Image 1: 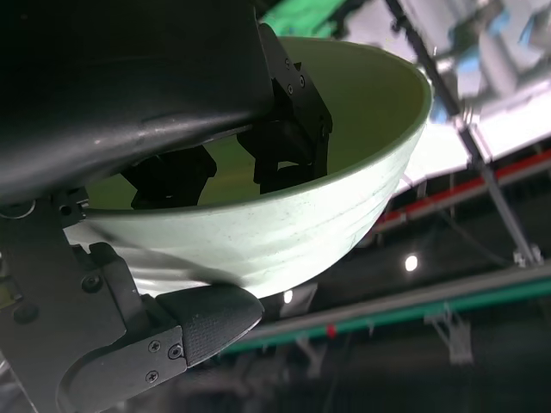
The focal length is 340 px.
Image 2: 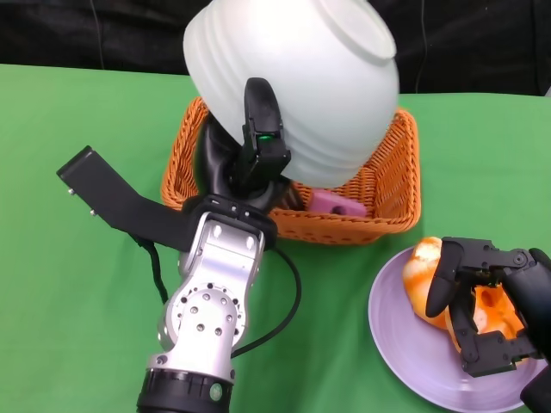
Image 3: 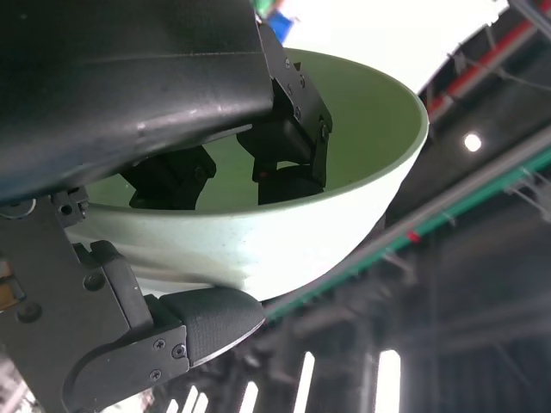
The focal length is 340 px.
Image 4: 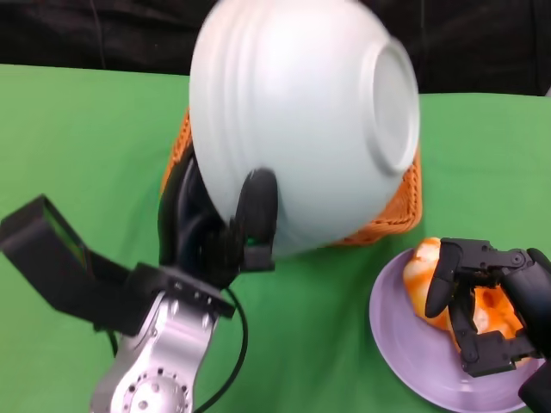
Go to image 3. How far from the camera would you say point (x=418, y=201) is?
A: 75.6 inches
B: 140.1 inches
B
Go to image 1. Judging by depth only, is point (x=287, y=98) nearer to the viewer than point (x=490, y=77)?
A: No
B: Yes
B
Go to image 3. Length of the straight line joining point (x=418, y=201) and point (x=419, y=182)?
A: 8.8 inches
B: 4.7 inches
A
